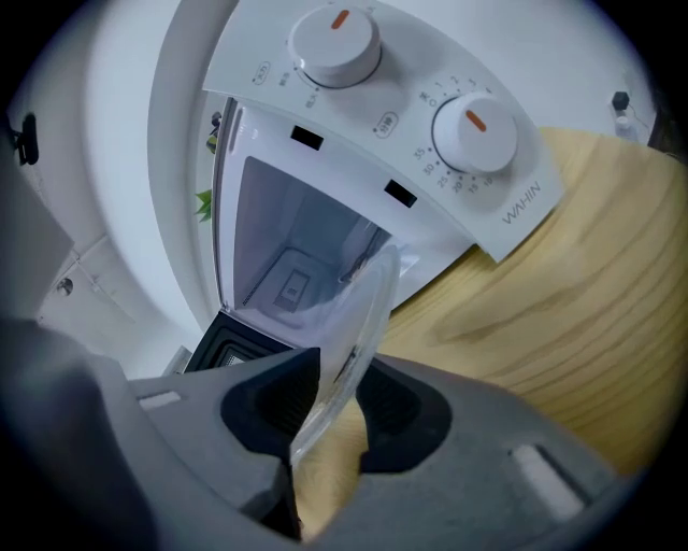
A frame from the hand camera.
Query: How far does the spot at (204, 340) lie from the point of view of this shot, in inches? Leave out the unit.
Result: 9.3
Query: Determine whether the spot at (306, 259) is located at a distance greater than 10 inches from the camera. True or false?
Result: true
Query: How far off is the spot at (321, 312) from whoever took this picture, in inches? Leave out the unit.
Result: 15.0
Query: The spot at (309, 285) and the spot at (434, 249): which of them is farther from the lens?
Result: spot at (309, 285)
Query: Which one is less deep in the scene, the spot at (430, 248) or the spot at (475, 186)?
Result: spot at (475, 186)
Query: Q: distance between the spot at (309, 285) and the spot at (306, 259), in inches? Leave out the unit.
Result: 3.5
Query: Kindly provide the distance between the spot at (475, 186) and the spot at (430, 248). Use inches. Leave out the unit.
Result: 2.7
